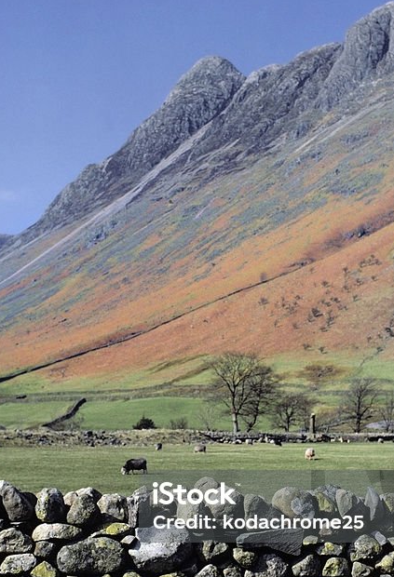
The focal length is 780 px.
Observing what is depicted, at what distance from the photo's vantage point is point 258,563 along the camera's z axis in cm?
675

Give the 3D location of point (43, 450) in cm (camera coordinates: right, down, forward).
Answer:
(-590, 627, 2948)

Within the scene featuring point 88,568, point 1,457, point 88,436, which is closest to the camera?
point 88,568

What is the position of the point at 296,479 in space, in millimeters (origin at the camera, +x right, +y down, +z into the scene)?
(2202, 4244, 16927)

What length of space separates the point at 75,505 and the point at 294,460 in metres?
21.8

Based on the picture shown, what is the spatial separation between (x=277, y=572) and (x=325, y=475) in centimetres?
1296

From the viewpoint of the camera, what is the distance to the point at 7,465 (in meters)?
20.9

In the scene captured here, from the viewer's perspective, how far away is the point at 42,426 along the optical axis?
74.9 m

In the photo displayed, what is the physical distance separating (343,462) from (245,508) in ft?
67.5

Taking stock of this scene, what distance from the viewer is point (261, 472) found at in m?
19.3

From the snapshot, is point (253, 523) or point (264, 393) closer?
point (253, 523)

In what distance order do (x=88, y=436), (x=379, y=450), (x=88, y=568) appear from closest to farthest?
(x=88, y=568), (x=379, y=450), (x=88, y=436)

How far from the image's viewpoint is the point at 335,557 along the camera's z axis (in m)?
6.94

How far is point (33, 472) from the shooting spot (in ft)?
61.0

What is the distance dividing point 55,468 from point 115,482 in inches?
162

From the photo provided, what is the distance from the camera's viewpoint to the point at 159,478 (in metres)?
15.3

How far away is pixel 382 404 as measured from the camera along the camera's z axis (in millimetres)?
76772

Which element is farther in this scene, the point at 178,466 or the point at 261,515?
the point at 178,466

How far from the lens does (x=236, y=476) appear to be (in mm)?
17470

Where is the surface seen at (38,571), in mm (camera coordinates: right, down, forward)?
(-1345, 2413, 6447)

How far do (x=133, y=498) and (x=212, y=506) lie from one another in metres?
0.70

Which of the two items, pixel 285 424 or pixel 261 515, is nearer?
pixel 261 515

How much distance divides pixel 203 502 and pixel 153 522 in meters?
0.47
